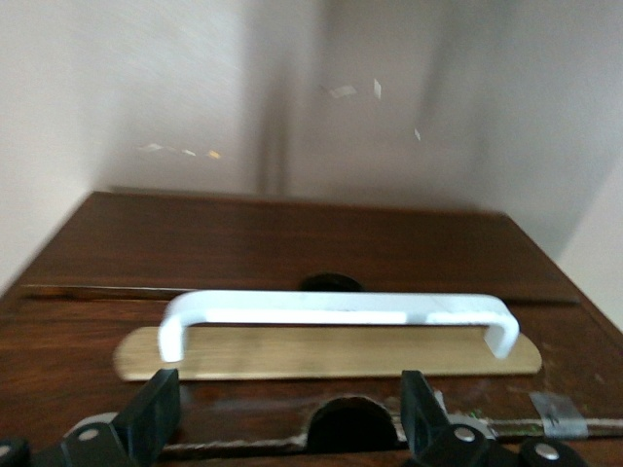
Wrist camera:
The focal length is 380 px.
(1) Do I correct left or right to get aligned with the white handle?
Solution: left
(2) I want to know how far the white handle is from the camera. Measure in cm. Just the number.
Solution: 15.7
